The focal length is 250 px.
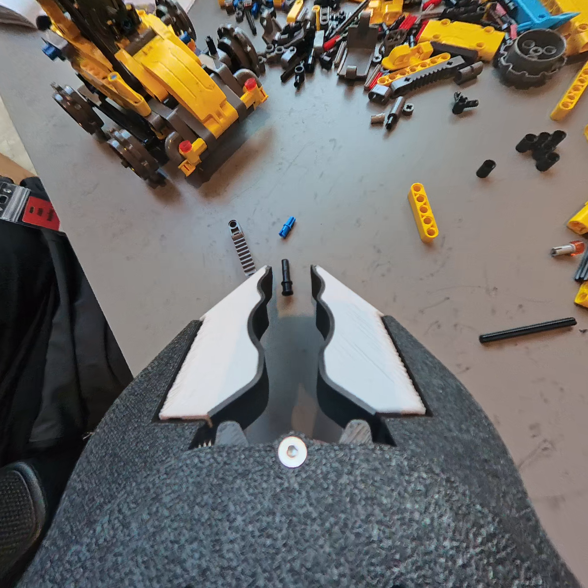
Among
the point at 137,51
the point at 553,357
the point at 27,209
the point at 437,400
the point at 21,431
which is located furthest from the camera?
the point at 27,209

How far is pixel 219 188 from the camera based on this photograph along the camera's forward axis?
0.622 feet

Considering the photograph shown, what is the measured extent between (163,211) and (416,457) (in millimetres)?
212

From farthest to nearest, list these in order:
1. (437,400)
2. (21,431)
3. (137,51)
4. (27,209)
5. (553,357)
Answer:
(27,209), (21,431), (137,51), (553,357), (437,400)

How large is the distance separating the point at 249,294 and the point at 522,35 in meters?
0.257

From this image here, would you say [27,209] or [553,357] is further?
[27,209]

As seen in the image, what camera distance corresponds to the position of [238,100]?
0.170 metres

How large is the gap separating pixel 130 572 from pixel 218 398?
3.2 cm

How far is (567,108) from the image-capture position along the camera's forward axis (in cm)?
15.8

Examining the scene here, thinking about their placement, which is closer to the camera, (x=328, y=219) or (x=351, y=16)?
(x=328, y=219)

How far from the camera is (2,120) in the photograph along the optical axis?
52.04 inches

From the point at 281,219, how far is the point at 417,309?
0.350 feet

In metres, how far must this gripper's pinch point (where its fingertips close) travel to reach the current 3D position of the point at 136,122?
0.171

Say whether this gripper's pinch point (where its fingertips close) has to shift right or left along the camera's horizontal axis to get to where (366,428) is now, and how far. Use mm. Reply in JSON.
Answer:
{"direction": "right", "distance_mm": 18}

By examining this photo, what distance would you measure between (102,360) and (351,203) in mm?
294

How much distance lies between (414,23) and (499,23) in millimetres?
62

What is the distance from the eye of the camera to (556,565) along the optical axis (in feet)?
0.140

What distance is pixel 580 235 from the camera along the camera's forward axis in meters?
0.144

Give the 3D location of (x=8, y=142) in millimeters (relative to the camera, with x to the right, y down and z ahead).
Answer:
(-1477, -784, 1274)

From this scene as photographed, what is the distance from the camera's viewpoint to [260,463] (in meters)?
0.050

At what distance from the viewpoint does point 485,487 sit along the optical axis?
0.164ft

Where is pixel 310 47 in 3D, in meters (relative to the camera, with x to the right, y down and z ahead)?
(0.015, -0.211, 0.212)

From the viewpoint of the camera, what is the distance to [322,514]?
1.70 inches

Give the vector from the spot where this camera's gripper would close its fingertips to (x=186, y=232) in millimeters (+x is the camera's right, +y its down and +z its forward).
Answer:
(-79, -32, 30)

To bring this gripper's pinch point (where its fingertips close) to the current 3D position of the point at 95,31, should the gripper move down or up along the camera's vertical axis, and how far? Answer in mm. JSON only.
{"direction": "up", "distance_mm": 141}

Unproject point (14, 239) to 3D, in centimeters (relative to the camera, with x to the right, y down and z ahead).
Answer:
(-30.4, -5.9, 26.8)
